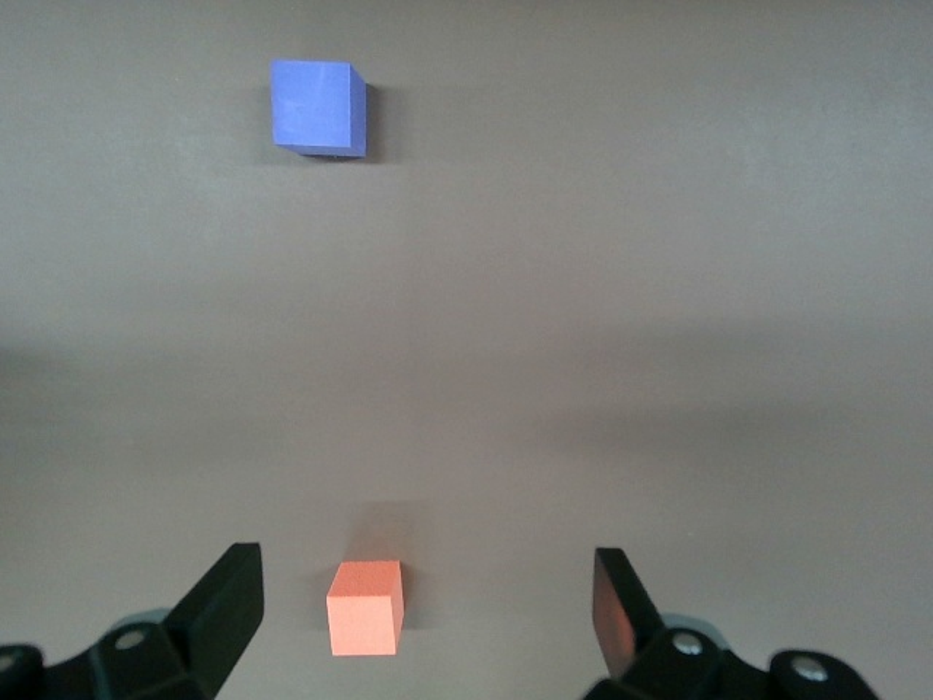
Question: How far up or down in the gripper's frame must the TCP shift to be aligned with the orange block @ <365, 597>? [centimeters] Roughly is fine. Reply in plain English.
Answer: It's 20 centimeters down in the gripper's frame.

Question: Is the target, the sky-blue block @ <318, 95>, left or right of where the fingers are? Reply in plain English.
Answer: Left.

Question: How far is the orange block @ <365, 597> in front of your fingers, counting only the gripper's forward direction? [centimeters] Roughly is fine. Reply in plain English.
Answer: 33 centimeters ahead.

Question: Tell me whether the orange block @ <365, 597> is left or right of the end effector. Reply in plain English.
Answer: The orange block @ <365, 597>? left.

